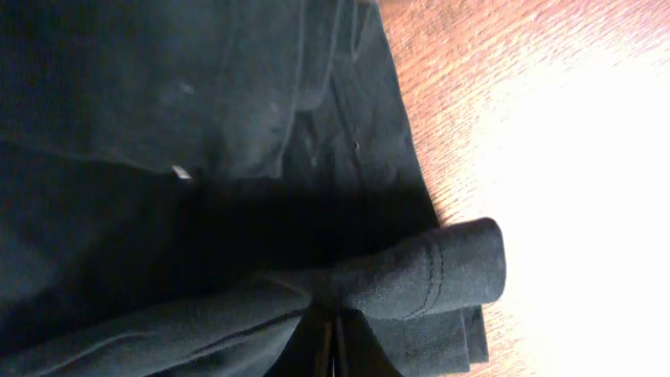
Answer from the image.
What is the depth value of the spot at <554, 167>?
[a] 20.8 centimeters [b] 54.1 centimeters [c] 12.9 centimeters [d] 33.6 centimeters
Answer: c
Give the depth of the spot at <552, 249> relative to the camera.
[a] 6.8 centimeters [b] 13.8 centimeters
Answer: b
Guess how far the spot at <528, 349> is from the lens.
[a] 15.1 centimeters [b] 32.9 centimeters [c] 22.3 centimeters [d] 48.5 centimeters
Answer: a
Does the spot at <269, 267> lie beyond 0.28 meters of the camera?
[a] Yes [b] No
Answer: b
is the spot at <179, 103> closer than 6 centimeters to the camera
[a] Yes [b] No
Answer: b
